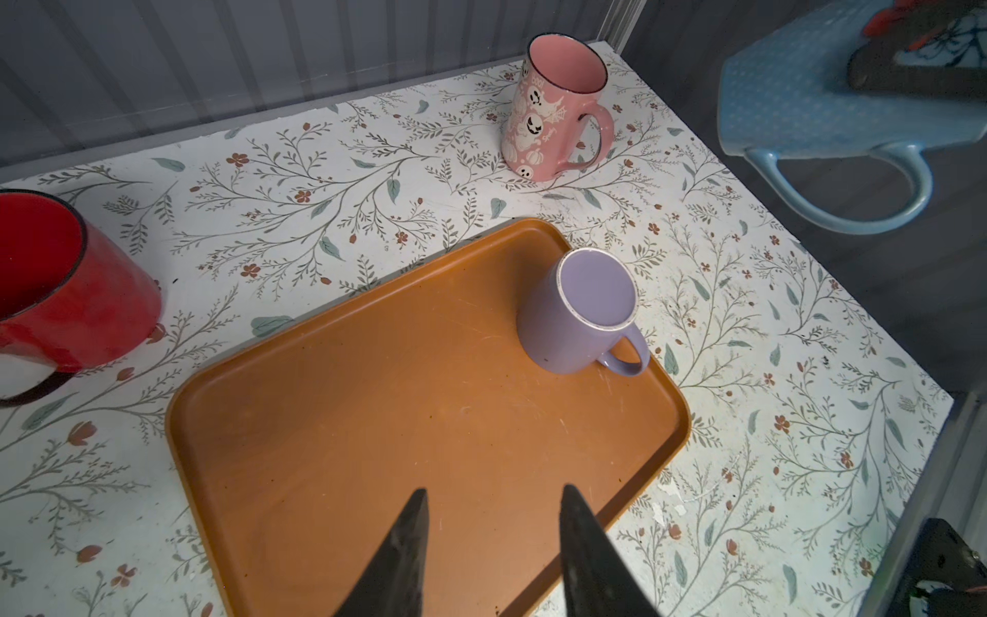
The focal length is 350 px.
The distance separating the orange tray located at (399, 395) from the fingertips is 218 millimeters.
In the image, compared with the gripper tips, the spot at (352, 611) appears lower.
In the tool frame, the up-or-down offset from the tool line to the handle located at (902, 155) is 74 millimeters up.
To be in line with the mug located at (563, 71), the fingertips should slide 84 millimeters to the right.
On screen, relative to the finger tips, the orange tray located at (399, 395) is higher.
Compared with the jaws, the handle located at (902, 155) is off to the right.
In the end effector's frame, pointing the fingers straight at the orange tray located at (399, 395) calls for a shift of 78 millimeters to the left and 107 millimeters down.
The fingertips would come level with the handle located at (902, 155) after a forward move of 121 millimeters.
